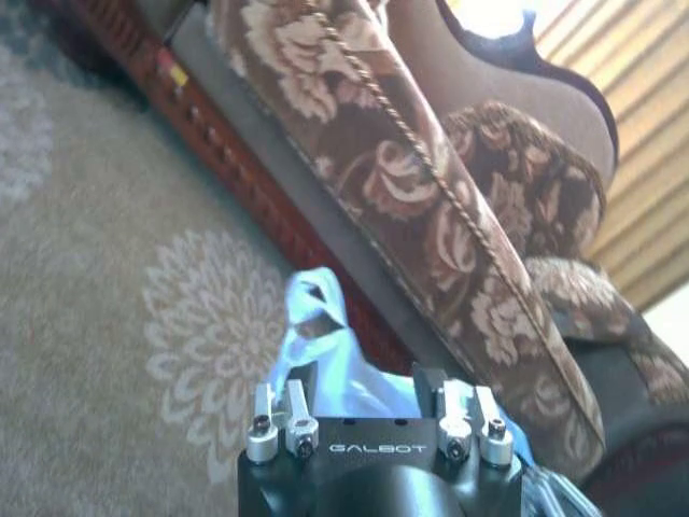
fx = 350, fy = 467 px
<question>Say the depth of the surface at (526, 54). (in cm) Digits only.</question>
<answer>153.2</answer>
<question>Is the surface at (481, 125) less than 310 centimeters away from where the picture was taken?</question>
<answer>Yep.</answer>
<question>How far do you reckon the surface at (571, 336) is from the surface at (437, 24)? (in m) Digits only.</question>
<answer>1.019</answer>
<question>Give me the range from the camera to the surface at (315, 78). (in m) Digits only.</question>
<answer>0.596</answer>
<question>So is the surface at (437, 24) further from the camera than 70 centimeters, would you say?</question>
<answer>Yep.</answer>
